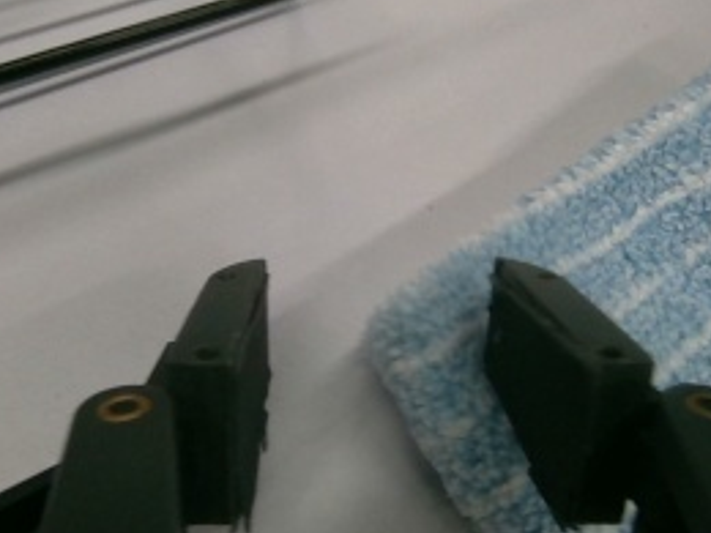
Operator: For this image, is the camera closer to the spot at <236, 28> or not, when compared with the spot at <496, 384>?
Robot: No.
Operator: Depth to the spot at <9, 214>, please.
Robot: The photo places the spot at <9, 214> at a depth of 12.2 centimeters.
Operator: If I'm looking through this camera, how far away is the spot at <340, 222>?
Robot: The spot at <340, 222> lies at roughly 14.0 centimeters from the camera.
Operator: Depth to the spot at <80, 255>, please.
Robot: Seen from the camera, the spot at <80, 255> lies at a depth of 12.2 centimeters.
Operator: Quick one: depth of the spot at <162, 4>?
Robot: The camera sees the spot at <162, 4> at a depth of 15.7 centimeters.
